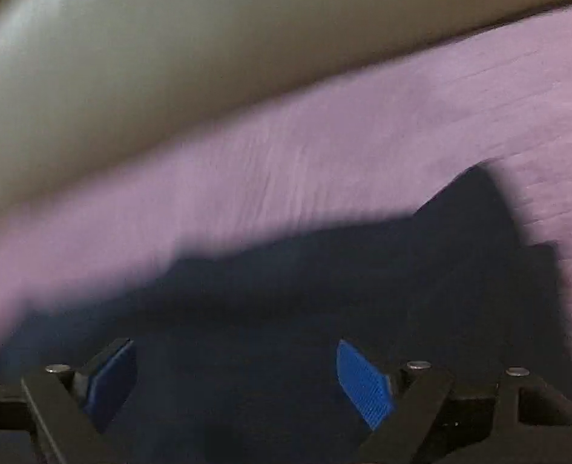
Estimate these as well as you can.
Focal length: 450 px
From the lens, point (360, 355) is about 12 cm away.
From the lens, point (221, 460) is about 23 cm away.
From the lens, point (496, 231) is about 26 cm away.
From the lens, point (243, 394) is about 26 cm away.
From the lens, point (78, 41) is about 56 cm away.
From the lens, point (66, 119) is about 65 cm away.
